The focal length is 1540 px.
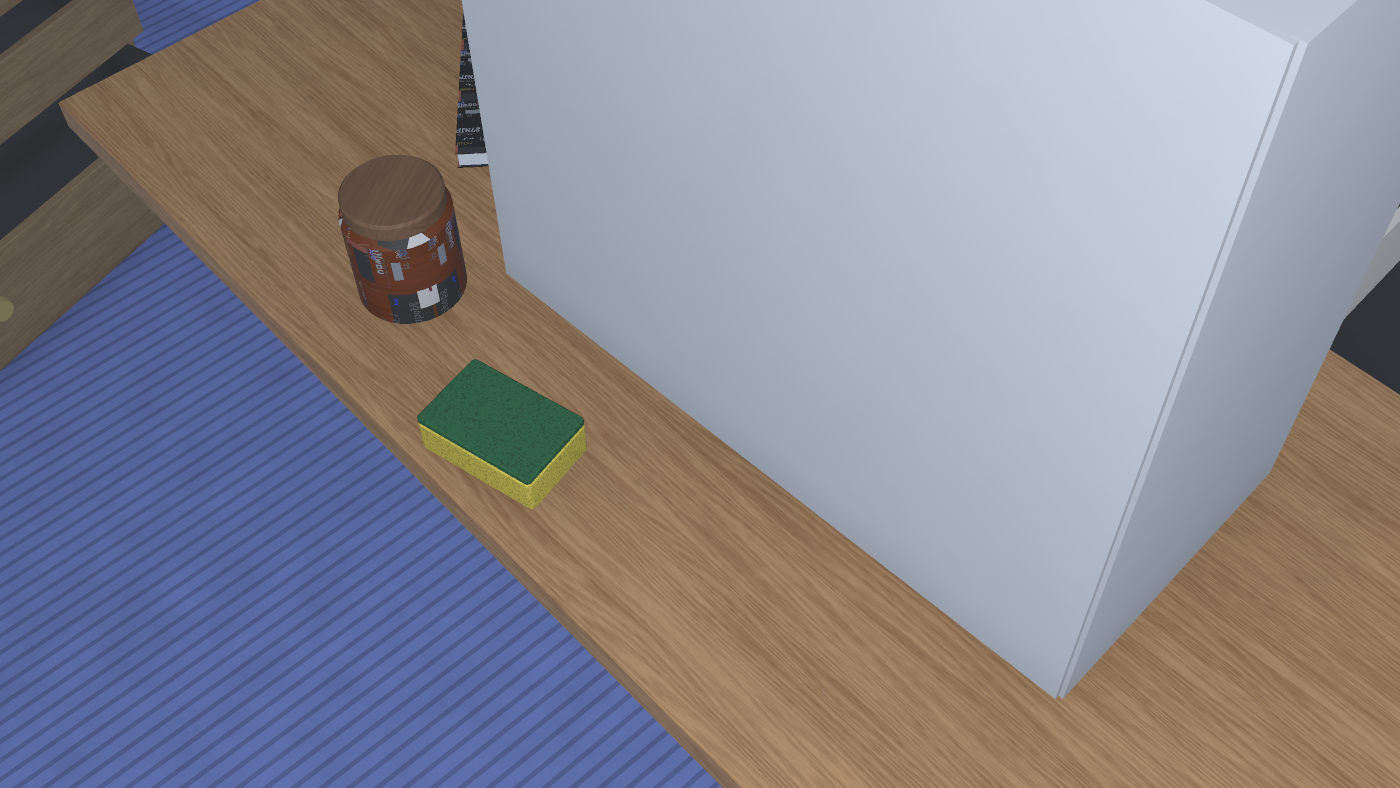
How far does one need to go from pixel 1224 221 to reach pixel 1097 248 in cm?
7.2

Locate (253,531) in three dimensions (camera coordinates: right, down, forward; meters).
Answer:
(-0.523, 0.161, 1.803)

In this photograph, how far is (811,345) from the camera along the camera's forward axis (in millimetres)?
909

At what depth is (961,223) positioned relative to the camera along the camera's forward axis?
74.2 cm

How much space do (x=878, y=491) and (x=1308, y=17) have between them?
0.455 meters

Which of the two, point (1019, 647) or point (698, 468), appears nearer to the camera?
point (1019, 647)

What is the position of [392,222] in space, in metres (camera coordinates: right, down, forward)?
(-0.212, -0.118, 1.061)

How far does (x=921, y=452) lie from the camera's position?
0.890 meters

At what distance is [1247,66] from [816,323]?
1.175ft

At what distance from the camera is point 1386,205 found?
822 mm

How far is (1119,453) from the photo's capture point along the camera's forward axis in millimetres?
758

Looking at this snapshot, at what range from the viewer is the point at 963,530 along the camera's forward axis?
0.907 metres

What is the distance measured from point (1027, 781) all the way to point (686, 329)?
353 mm

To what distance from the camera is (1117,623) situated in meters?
0.938

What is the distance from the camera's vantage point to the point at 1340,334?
1.271 m

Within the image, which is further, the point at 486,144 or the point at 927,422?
the point at 486,144

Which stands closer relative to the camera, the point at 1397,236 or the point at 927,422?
the point at 927,422
